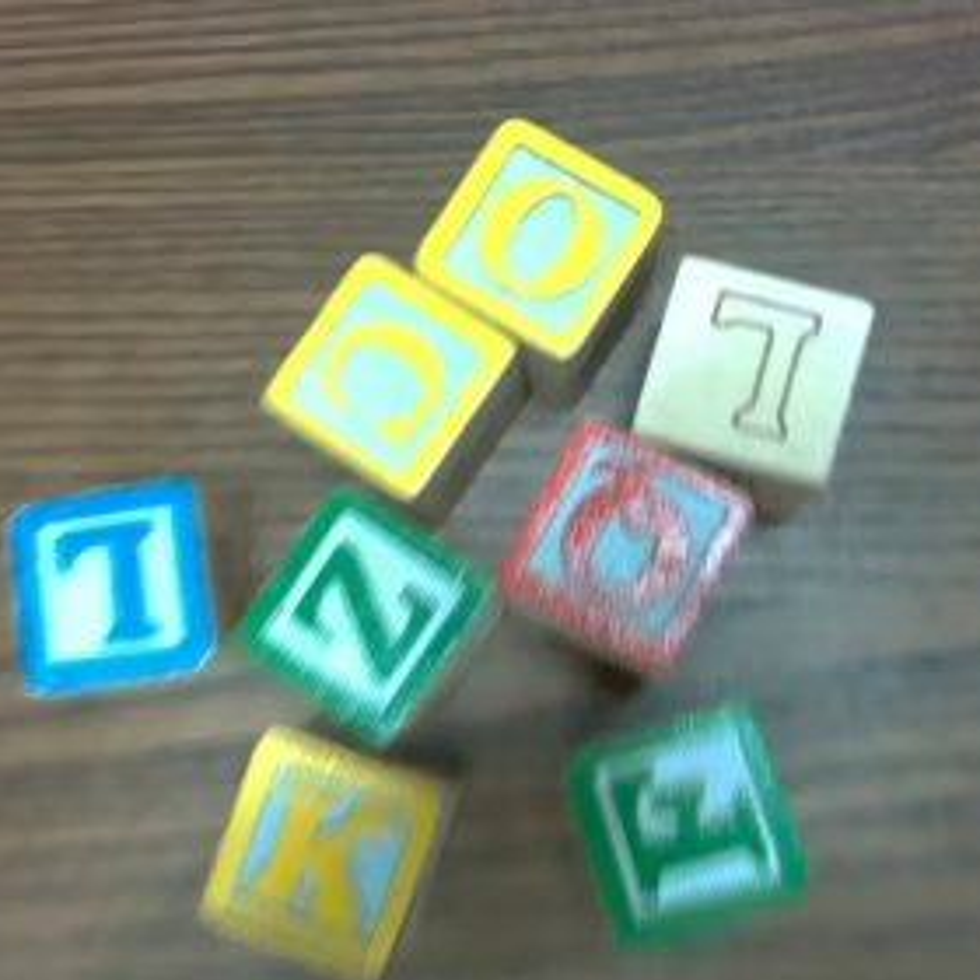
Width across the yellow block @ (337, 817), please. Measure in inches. 1.2in or so.
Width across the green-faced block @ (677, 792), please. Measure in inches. 1.1in or so.
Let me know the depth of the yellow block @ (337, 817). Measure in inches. Maybe 6.7in.
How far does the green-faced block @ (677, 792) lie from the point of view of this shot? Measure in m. I'd estimate 0.166m.
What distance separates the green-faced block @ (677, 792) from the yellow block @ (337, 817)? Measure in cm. Looks like 5.0cm.
